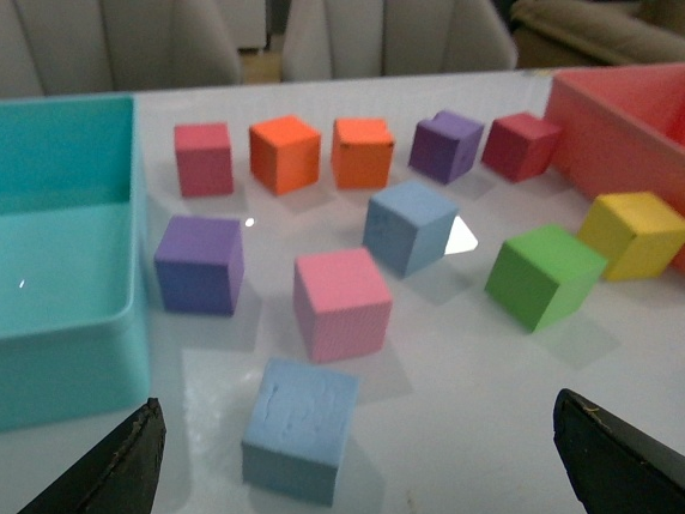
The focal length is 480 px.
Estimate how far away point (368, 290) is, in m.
0.35
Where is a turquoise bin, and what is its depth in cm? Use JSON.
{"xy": [34, 310], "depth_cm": 40.2}
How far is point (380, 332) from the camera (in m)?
0.36
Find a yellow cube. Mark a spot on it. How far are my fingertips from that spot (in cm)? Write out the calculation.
Where the fingertips would meet: at (343, 395), depth ≈ 10.2 cm
Yellow cube: at (632, 228), depth ≈ 42.5 cm
Ahead = object depth − fingertip depth = 42.5 − 10.2 = 32.3 cm
Right of the fingertips ≈ 28.9 cm
Down from the fingertips ≈ -8.1 cm
Total distance = √(ahead² + right² + down²) = √(32.3² + 28.9² + (-8.1)²) = 44.1 cm
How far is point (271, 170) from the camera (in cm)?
53.1
